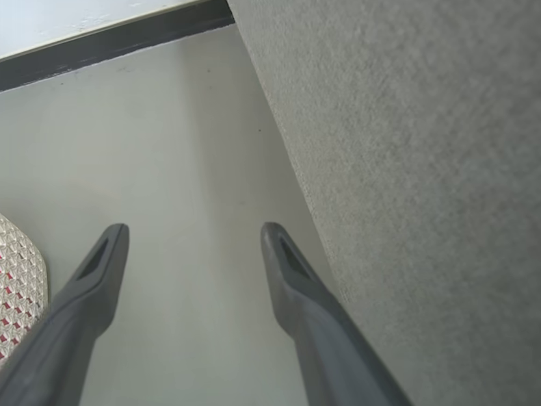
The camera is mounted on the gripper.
<question>Of the dark skirting strip at [44, 65] and the point at [35, 250], which lies nearer to the camera?</question>
<answer>The point at [35, 250]</answer>
<question>What's the distance to the point at [394, 205] from the camera position in mm?</question>
<answer>118 mm</answer>
<question>Say whether the point at [246, 246] is located less than 200 mm from the camera that shot this.</question>
<answer>No</answer>
<question>Can you tell how far the point at [420, 391] is from the camera in mm?</question>
<answer>125 mm</answer>
<question>How far away does the point at [95, 44] sit from the point where this was shot in mm?</question>
<answer>445 mm</answer>
<question>Say the depth of the point at [239, 157]. Answer in mm.</question>
<answer>380 mm</answer>
<question>In this picture, how far from the camera is the point at [360, 185] in mm?</question>
<answer>140 mm</answer>
<question>How far apart, point to point, are the point at [360, 185] and the dark skirting strip at [44, 65] in mm?</question>
<answer>511 mm</answer>
